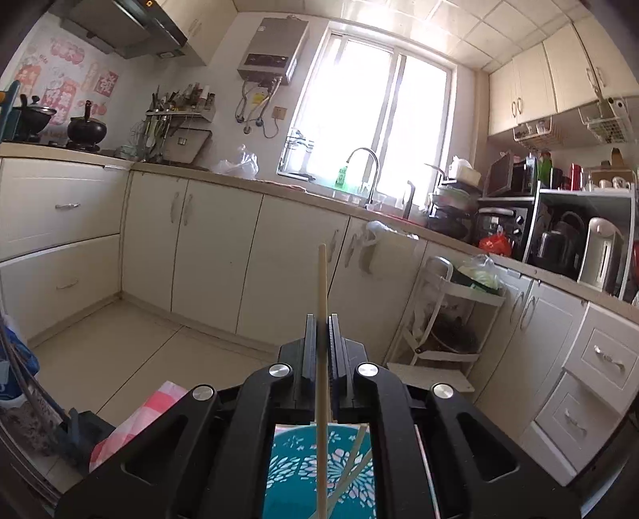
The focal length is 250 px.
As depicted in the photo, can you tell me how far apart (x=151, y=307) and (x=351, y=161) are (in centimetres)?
151.3

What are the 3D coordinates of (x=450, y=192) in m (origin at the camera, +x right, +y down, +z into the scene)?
(0.761, -0.386, 1.232)

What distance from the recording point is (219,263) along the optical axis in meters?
1.037

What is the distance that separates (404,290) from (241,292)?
0.733 m

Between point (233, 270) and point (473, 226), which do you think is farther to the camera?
point (473, 226)

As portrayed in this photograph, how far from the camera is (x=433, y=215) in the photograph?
4.784ft

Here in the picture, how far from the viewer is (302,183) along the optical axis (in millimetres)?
1522

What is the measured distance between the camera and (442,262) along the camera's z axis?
2.851 feet

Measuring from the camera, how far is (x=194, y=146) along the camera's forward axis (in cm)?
132.4

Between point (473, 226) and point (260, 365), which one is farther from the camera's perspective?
point (473, 226)

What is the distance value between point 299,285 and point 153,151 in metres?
1.332

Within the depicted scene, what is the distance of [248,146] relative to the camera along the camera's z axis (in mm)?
1442

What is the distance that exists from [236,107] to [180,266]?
110.9cm

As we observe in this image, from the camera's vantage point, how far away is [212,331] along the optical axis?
3.645 ft

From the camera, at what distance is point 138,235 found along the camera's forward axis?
3.281ft

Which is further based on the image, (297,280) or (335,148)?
(335,148)

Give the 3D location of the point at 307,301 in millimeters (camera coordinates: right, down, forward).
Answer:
(-46, 184, 1072)

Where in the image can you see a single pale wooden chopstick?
(322, 288)
